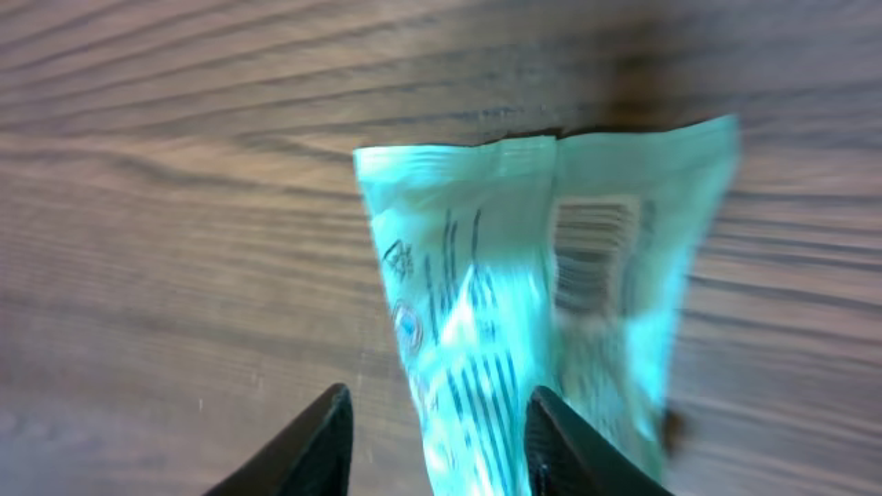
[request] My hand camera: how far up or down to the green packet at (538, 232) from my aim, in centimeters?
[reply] Up: 3 cm.
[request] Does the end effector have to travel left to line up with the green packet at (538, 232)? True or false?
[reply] False.
